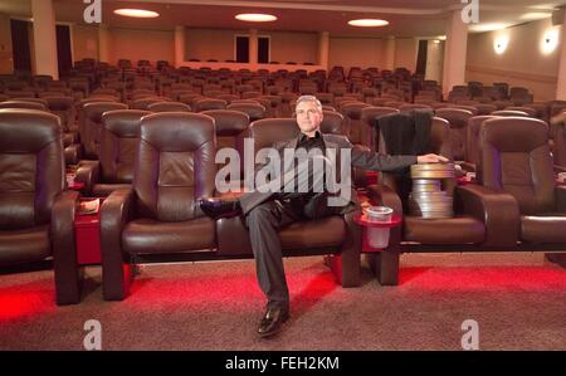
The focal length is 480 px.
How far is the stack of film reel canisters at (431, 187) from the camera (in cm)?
269.1
